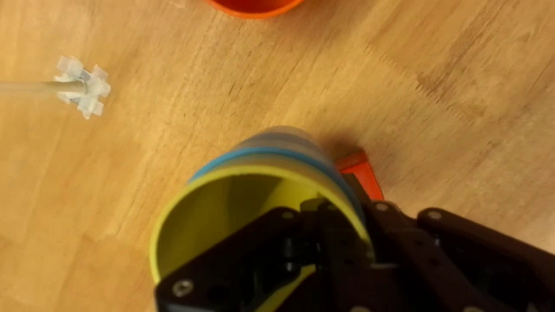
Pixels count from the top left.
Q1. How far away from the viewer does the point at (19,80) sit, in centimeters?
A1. About 28.2 cm

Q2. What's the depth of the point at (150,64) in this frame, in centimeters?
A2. About 26.1 cm

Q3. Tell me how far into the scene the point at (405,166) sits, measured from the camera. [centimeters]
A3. About 26.3 cm

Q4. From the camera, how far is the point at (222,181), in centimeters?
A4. About 16.2 cm

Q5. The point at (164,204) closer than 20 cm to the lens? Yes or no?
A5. No

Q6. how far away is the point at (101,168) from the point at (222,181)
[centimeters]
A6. About 19.7 cm

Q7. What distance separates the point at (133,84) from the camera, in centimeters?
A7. About 26.9 cm

